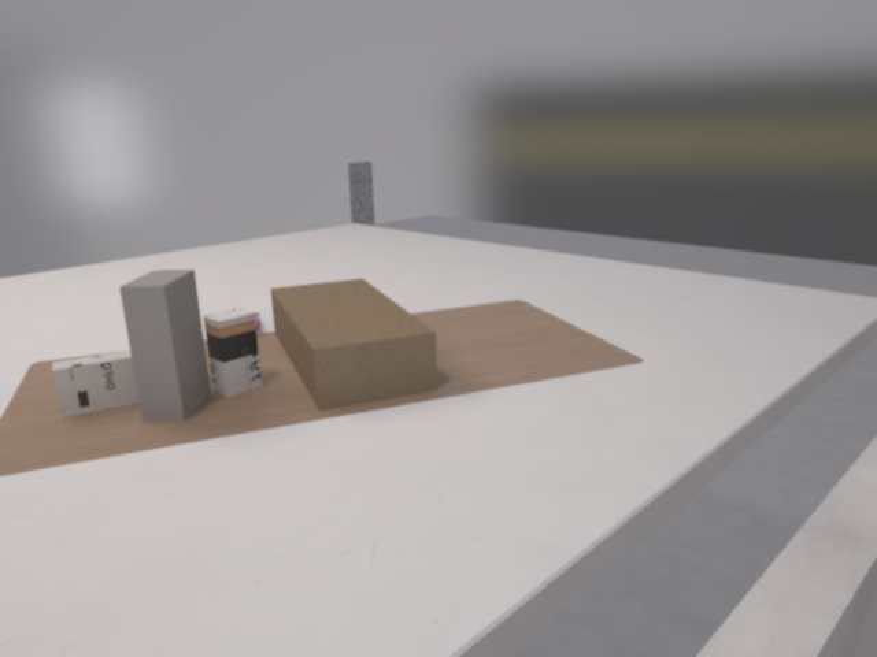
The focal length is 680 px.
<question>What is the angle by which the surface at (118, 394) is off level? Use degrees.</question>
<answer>90°</answer>
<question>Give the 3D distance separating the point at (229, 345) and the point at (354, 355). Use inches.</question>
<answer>5 inches</answer>
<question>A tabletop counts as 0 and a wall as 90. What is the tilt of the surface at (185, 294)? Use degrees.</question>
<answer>90°</answer>
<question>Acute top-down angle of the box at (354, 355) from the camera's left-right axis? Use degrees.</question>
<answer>68°</answer>
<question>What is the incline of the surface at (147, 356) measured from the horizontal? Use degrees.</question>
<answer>90°</answer>
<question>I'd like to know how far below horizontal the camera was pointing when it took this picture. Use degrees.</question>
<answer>17°</answer>
